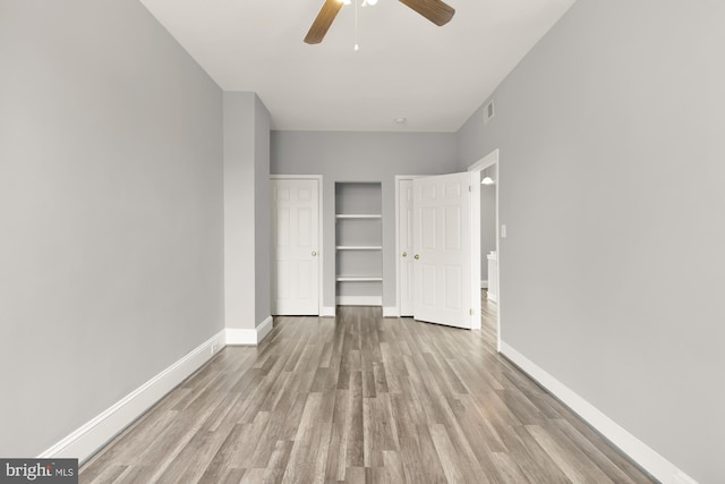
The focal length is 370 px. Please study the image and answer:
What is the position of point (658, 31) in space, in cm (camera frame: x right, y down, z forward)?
(145, -103, 181)

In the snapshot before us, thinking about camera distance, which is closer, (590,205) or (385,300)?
(590,205)

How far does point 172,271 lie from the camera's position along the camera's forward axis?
2.96 meters

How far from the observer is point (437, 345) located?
13.5ft

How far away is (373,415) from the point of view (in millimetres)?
2420

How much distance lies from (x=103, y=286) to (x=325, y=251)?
353 centimetres

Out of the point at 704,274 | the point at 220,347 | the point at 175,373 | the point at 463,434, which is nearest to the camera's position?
the point at 704,274

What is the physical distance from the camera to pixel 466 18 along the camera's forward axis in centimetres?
274

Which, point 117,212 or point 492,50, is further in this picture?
point 492,50

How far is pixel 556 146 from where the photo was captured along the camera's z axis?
2.73 m

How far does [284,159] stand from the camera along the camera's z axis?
5.54 metres

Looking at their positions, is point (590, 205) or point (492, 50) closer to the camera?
point (590, 205)

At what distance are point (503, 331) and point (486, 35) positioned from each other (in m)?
2.73

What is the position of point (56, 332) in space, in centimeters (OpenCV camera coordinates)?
(-149, 44, 180)

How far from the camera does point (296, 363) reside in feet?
11.4

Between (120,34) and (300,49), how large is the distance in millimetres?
1361

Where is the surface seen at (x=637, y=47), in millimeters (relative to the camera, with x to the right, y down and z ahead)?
(1445, -1025, 1943)

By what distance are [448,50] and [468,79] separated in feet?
2.24

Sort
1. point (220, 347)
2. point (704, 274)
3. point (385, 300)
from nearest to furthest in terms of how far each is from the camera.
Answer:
point (704, 274) < point (220, 347) < point (385, 300)

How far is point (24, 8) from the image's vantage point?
1647 mm

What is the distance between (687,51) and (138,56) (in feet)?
10.2

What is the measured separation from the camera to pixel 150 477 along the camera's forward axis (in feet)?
5.90

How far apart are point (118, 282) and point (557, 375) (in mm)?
3059
